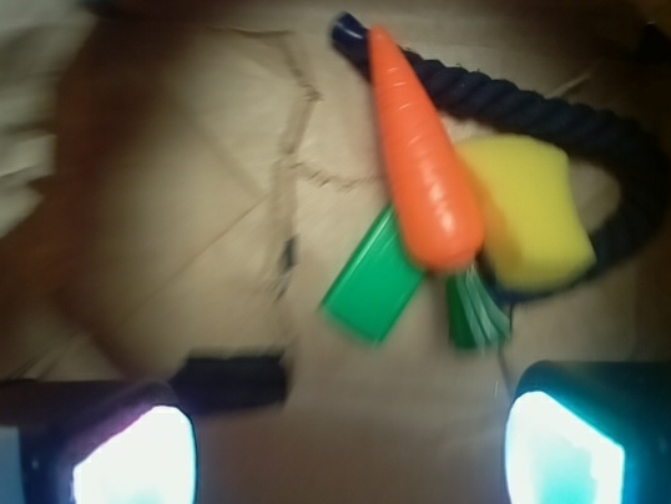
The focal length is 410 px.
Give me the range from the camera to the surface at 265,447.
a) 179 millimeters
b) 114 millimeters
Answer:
a)
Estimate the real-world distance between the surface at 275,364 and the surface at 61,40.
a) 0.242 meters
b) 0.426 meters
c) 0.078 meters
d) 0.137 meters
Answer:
d)
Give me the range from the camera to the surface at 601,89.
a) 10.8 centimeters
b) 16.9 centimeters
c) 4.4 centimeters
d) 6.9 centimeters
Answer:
b)
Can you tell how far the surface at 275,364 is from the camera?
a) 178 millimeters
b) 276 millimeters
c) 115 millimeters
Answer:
a)
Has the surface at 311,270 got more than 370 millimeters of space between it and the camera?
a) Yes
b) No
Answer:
b)
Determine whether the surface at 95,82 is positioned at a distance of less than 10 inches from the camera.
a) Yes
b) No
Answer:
a)
